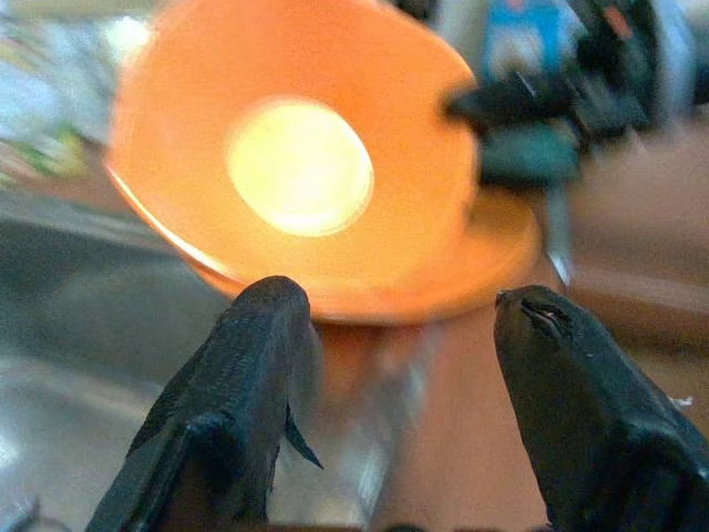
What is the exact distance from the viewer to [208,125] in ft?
0.883

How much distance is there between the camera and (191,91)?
25.8 centimetres

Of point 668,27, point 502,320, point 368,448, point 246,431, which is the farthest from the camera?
point 668,27

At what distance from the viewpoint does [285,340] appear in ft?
0.261

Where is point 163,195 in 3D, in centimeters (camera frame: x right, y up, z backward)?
(-9.9, 3.7, -22.3)

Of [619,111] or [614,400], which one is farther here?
[619,111]

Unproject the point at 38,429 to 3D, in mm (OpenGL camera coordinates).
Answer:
(-260, -129, -357)

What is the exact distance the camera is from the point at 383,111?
0.296 meters

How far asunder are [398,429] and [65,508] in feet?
0.925

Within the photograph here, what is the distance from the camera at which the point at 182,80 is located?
25.2 centimetres

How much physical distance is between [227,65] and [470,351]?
8.61 inches

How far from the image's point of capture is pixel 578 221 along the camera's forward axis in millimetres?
354

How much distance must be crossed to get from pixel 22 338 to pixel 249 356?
413mm

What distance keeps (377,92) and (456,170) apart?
8.1 cm

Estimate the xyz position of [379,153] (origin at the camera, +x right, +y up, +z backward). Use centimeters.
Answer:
(1.3, 7.8, -29.9)

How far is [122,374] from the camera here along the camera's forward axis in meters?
0.371

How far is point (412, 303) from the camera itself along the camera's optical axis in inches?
8.51

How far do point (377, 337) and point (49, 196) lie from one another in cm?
30.4

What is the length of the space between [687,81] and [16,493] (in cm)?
49.2

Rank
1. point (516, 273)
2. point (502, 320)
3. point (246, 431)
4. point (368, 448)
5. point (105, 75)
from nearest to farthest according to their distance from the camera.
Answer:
point (246, 431)
point (502, 320)
point (368, 448)
point (516, 273)
point (105, 75)

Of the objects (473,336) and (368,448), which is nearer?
(368,448)

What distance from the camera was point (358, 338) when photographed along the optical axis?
0.220m

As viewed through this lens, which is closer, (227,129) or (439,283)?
(439,283)
